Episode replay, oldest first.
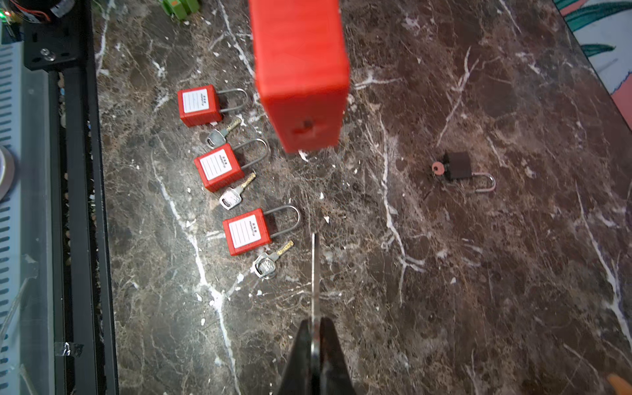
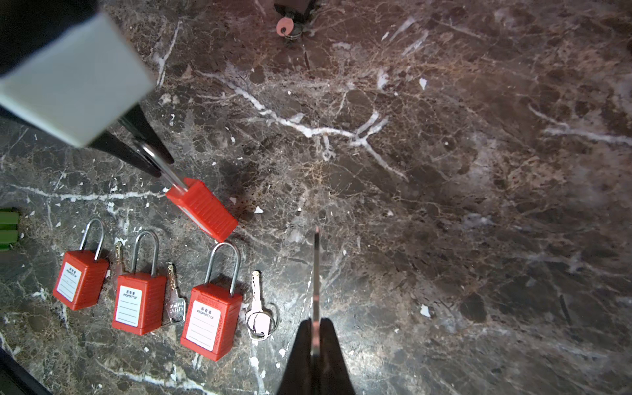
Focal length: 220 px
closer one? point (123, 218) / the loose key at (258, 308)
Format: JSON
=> {"answer": "loose key at (258, 308)"}
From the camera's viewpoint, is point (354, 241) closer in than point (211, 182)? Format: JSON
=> {"answer": true}
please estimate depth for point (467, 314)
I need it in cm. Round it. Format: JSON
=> {"answer_cm": 15}
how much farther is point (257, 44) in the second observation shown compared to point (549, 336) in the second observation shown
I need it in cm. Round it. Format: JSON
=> {"answer_cm": 8}
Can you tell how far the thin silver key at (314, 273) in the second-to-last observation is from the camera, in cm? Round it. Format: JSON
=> {"answer_cm": 23}
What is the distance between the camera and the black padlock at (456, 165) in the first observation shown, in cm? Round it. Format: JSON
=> {"answer_cm": 28}
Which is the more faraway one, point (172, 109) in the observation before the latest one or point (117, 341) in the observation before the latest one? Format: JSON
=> {"answer": "point (172, 109) in the observation before the latest one"}
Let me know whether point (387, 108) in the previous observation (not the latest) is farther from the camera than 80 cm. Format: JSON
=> {"answer": false}
